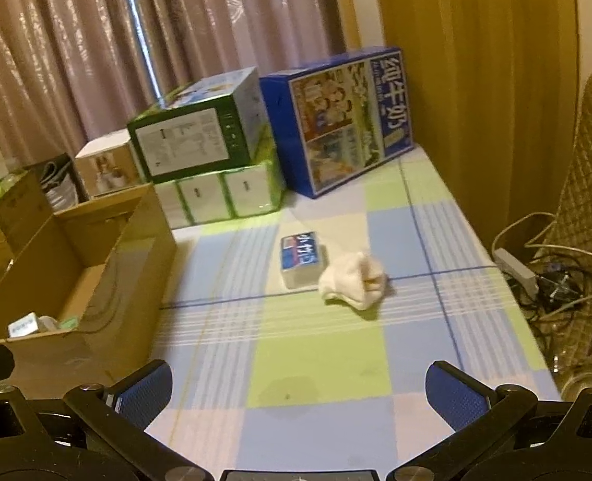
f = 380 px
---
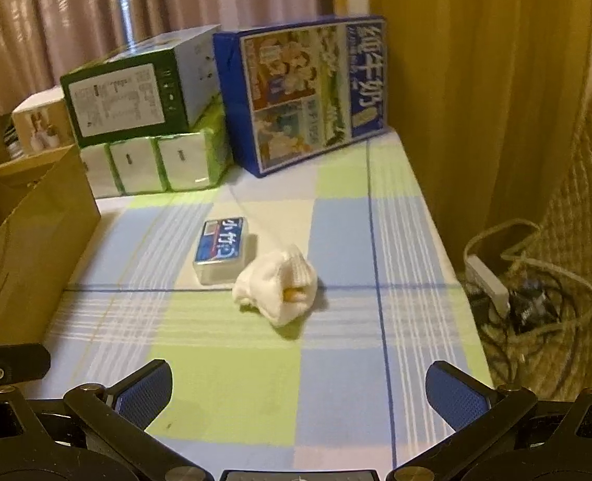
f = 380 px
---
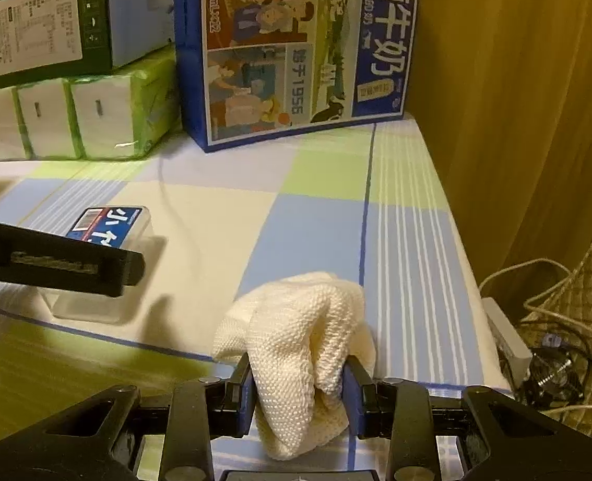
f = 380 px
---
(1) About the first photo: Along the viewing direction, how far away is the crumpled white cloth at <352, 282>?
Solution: Roughly 43.1 centimetres.
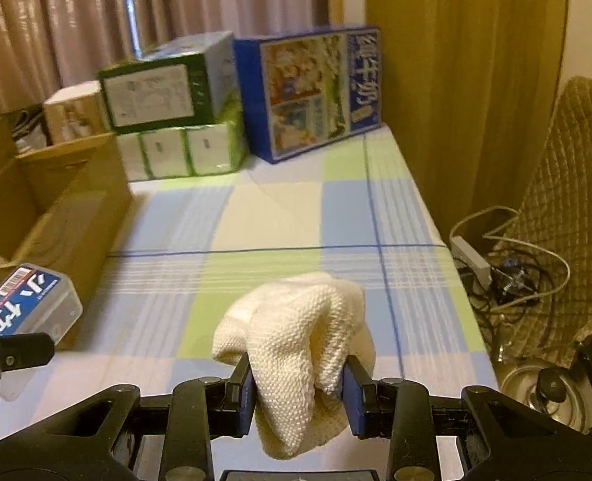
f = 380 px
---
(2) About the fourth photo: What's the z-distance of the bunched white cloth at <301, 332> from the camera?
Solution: Roughly 11.8 centimetres.
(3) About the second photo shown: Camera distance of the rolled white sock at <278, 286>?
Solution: Roughly 33.9 centimetres.
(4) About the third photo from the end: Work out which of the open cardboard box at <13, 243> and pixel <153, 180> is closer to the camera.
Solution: The open cardboard box at <13, 243>.
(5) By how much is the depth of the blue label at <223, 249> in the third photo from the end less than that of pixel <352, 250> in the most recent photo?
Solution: 7.7 centimetres.
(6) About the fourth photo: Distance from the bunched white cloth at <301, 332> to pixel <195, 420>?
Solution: Roughly 5.1 centimetres.
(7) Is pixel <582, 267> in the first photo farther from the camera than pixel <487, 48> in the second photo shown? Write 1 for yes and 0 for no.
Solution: 1
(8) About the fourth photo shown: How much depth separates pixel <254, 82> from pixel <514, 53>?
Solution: Roughly 11.4 centimetres.
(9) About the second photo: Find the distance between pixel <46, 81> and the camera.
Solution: Roughly 138.3 centimetres.
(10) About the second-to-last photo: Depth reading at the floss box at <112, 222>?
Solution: Roughly 23.7 centimetres.
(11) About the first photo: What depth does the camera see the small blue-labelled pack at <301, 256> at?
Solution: Roughly 51.6 centimetres.
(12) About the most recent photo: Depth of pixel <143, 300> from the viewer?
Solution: Roughly 44.2 centimetres.
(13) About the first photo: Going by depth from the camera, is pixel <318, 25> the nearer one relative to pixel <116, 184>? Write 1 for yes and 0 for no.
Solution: 0
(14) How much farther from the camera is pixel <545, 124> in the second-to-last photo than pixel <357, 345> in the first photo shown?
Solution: 11.0 centimetres.
